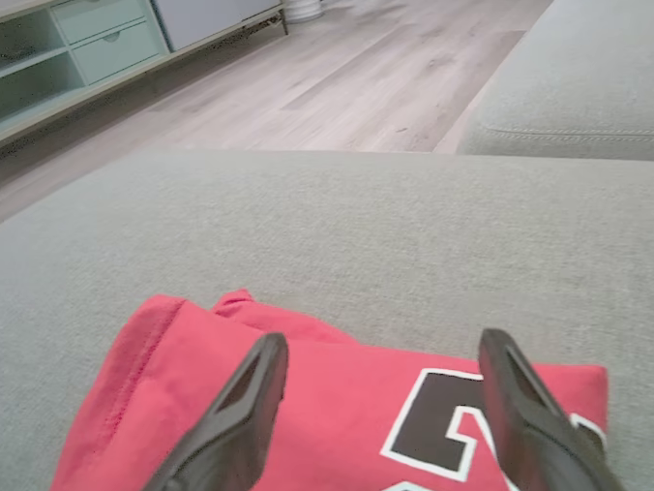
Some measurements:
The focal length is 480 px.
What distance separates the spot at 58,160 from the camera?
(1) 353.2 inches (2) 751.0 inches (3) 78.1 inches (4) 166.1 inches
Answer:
3
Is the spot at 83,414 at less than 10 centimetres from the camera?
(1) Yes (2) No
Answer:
2
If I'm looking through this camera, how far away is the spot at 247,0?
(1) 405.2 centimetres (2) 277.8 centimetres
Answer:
2
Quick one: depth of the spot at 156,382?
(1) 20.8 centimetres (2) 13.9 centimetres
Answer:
1
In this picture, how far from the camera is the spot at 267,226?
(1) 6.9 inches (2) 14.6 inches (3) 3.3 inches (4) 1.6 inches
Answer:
2
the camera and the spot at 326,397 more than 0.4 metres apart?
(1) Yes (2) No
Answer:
2
